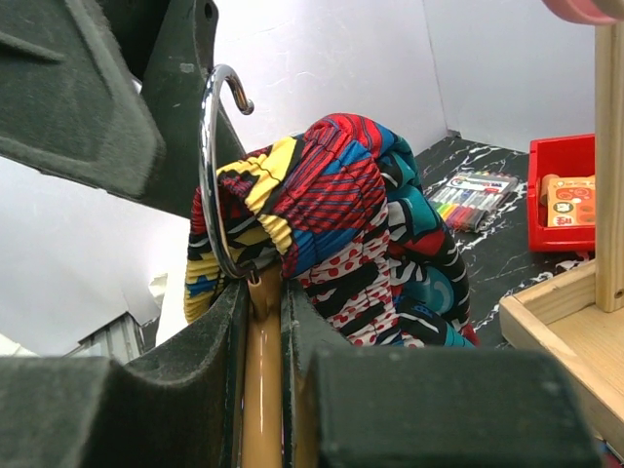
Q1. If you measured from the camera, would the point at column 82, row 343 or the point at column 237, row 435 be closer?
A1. point at column 237, row 435

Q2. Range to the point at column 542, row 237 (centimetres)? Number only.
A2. 51.3

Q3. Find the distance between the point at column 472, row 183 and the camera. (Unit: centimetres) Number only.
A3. 69.6

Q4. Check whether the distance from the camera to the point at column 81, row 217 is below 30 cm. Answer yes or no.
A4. no

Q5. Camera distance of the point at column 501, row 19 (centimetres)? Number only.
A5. 67.9

